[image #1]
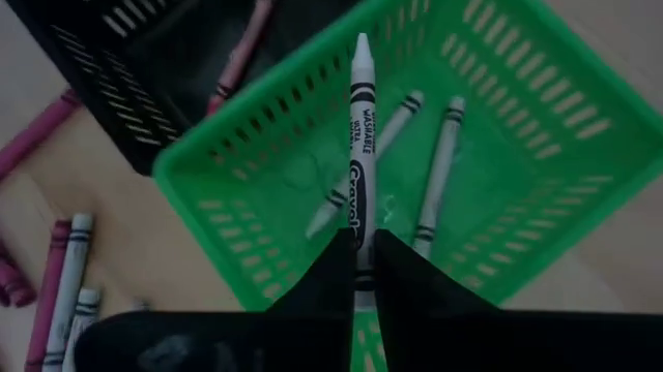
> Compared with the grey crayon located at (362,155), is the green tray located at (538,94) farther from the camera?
yep
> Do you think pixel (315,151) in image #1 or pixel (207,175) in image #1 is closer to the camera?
Pixel (207,175) in image #1 is nearer.
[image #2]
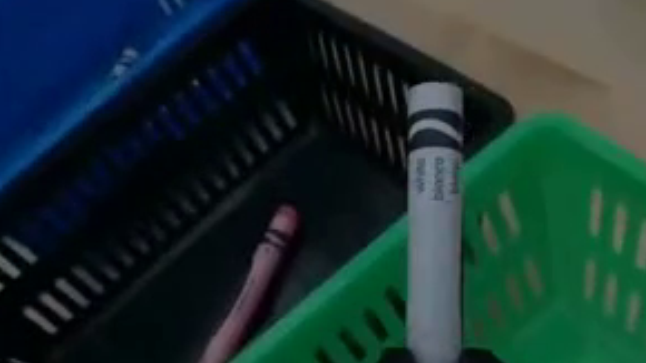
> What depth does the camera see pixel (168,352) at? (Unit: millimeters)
Roughly 233 mm from the viewpoint.
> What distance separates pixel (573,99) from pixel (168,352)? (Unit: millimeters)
Looks like 157 mm.
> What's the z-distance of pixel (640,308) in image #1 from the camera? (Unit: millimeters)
Estimated at 156 mm.
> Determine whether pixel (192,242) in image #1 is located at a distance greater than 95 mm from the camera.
yep
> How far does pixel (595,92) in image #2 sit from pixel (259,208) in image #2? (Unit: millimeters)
Looks like 121 mm.
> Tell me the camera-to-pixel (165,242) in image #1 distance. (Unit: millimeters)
Roughly 175 mm.
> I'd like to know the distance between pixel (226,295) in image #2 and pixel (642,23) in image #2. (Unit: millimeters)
Around 170 mm, point to point.
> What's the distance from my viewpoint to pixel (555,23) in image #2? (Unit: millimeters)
I'd say 265 mm.
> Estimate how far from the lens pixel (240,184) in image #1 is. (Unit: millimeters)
I'd say 166 mm.
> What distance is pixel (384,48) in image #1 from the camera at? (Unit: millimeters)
I'd estimate 153 mm.
